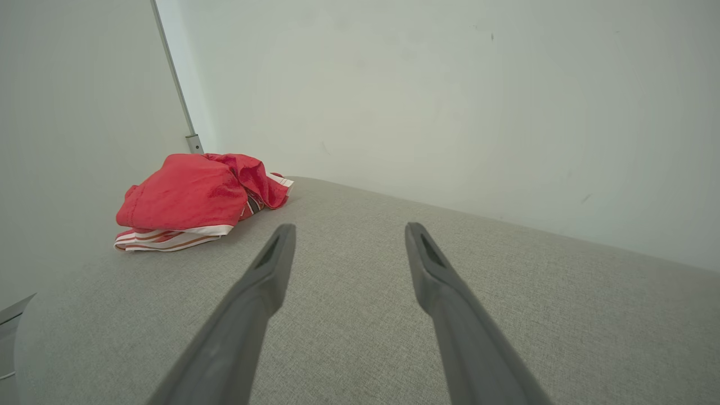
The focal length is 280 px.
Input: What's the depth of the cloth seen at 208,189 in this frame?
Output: 33.5 cm
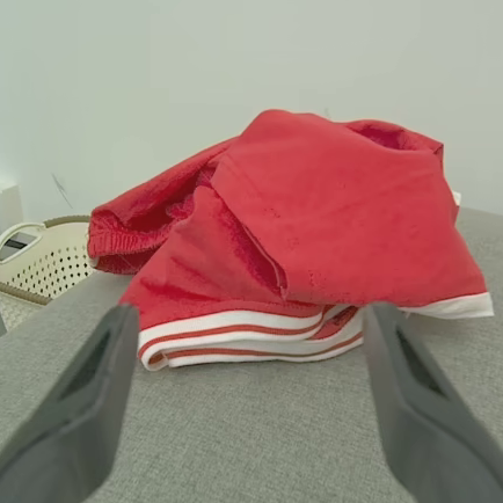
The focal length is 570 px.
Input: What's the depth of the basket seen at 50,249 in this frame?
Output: 85.8 cm
